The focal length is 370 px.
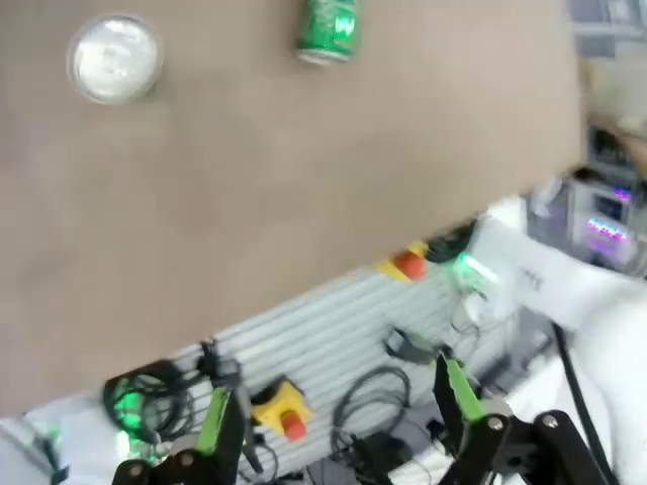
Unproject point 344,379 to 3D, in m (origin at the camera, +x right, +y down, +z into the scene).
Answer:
(0.039, 0.254, 0.686)

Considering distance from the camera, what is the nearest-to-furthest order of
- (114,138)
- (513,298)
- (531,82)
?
(114,138) < (531,82) < (513,298)

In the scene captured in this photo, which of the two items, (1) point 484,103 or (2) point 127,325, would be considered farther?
(1) point 484,103

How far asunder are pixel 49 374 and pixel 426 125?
1.713 feet

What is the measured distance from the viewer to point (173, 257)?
0.336 meters

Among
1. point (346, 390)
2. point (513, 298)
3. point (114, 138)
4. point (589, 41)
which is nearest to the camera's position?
point (114, 138)

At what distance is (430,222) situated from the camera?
1.471ft

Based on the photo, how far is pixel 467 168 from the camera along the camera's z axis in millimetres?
445

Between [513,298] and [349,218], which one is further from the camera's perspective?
[513,298]

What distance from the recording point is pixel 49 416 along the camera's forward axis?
1.468 ft

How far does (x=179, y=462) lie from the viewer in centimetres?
8.6

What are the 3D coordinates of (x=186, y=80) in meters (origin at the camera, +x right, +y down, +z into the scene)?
(-0.121, -0.148, 0.283)

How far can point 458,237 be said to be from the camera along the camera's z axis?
64.7 cm

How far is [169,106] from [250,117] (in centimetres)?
7.5

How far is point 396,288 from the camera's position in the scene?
25.64 inches

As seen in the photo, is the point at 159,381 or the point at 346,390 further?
the point at 346,390

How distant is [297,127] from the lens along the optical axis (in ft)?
1.119

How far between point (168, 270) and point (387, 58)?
0.314 m

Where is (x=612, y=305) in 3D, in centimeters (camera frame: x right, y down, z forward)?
(40.6, 8.0, 40.1)

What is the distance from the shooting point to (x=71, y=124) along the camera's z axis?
25.3cm

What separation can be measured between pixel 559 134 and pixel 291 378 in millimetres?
634

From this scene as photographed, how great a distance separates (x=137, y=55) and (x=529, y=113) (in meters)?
0.513

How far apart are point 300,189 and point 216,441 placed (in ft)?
0.963
